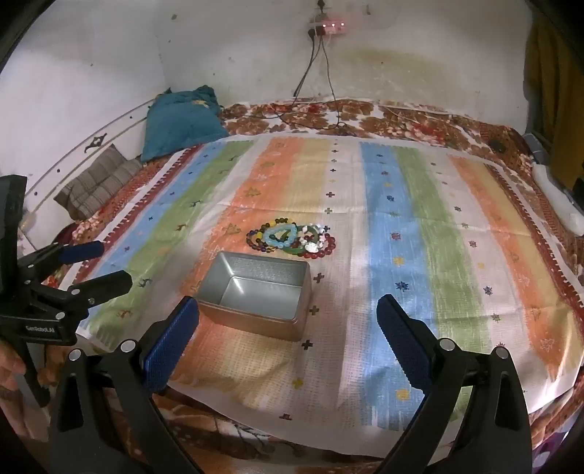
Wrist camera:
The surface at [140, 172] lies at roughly 73.6 cm from the camera.
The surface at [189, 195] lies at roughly 57.5 cm from the camera.
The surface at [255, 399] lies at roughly 20.9 cm from the camera.
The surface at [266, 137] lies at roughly 79.0 cm from the camera.
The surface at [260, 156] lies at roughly 67.9 cm from the camera.
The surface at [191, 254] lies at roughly 41.4 cm from the camera.
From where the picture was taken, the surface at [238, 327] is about 29.7 cm away.
